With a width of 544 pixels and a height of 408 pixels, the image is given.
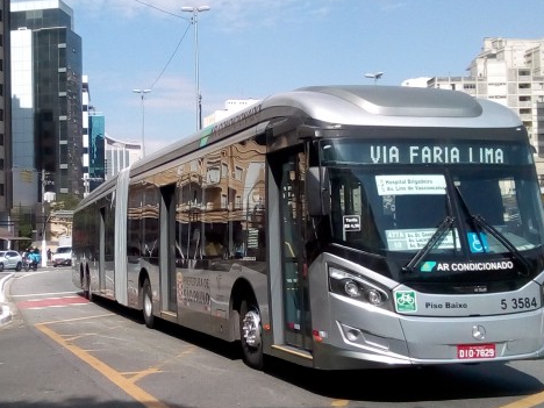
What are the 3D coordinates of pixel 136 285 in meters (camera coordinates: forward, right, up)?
(16.30, -2.88, -1.73)

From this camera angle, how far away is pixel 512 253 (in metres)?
8.17

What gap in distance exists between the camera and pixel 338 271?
796 centimetres

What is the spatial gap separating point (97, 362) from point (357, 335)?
5076 millimetres

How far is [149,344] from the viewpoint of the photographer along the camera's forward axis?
1338 cm

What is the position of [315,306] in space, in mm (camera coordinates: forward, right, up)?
(8296, 465, -1095)

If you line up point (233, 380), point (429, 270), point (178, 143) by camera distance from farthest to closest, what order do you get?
point (178, 143)
point (233, 380)
point (429, 270)

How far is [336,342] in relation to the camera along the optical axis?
7943 mm

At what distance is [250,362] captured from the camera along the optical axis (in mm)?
10353

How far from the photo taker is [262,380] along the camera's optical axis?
955 cm

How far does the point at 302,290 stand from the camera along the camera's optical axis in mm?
8753

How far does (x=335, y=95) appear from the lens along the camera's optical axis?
884 centimetres

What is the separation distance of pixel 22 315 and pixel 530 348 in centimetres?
1501

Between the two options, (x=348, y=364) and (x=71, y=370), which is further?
(x=71, y=370)

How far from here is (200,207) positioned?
12.0m

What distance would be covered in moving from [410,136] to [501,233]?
4.56 feet

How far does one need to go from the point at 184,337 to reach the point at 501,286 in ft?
25.2

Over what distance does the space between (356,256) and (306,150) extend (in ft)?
4.34

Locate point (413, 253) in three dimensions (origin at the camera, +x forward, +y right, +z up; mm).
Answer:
(7860, 1421, -504)

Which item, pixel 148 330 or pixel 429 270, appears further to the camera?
pixel 148 330

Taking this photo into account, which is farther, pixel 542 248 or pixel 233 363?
pixel 233 363

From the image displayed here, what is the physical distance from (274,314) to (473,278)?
98.9 inches

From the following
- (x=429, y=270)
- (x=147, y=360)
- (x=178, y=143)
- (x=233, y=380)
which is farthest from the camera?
(x=178, y=143)
